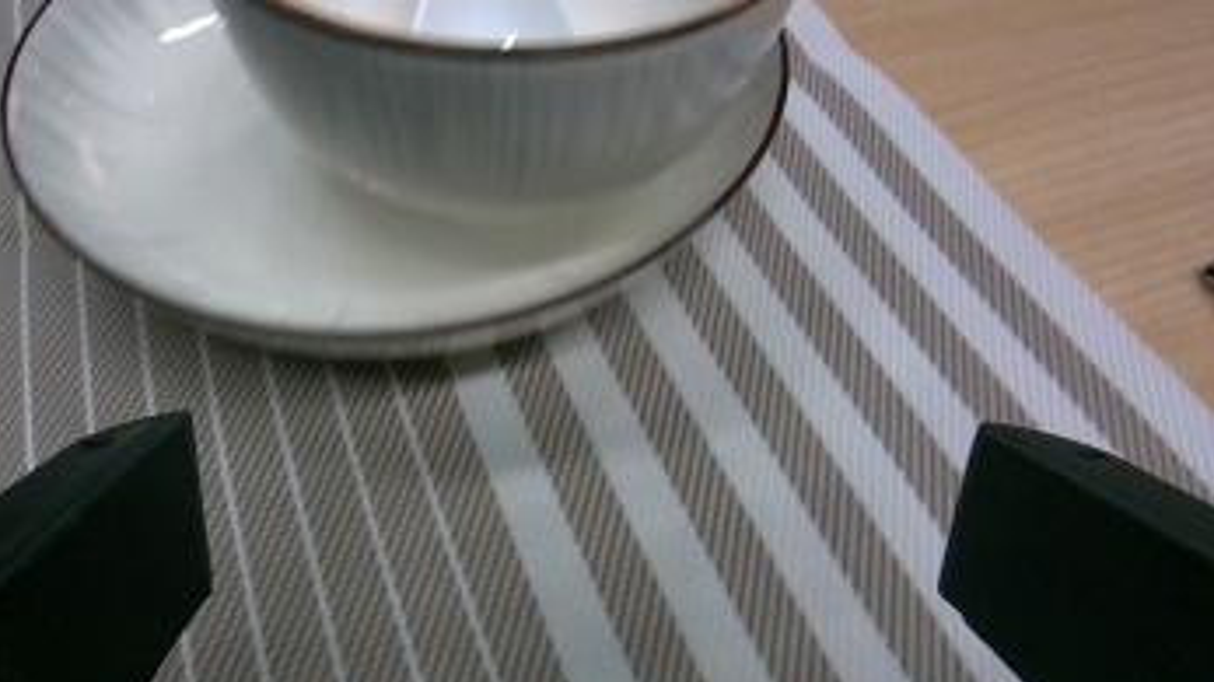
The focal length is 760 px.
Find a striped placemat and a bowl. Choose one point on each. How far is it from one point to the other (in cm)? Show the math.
Striped placemat: pixel (533, 526), depth ≈ 14.9 cm
Bowl: pixel (495, 103), depth ≈ 11.5 cm
Offset in the image plane ≈ 6.9 cm
Depth offset = 14.9 − 11.5 = 3.4 cm
Straight-line distance = √(offset in the image plane² + depth offset²) = √(6.9² + 3.4²) = 7.7 cm
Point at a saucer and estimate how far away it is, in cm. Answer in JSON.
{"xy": [201, 229], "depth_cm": 18.0}
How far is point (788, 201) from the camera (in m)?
0.195
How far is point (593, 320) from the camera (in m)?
0.176
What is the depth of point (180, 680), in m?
0.134
